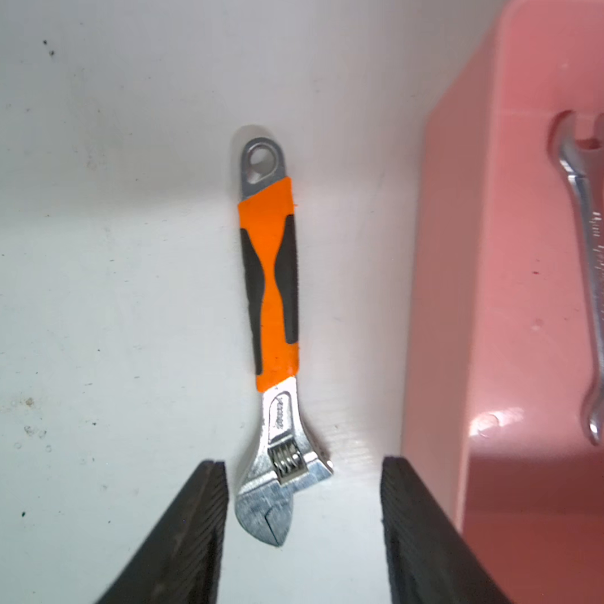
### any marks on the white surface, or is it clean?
small dark specks and faint stains

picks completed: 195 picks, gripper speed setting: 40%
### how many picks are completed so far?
195 picks have been completed.

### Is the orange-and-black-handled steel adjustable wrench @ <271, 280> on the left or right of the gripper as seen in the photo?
left

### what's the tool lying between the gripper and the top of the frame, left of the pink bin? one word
wrench

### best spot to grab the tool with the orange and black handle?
around the middle of the handle

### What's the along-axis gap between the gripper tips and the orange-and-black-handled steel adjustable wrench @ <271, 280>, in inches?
4.1

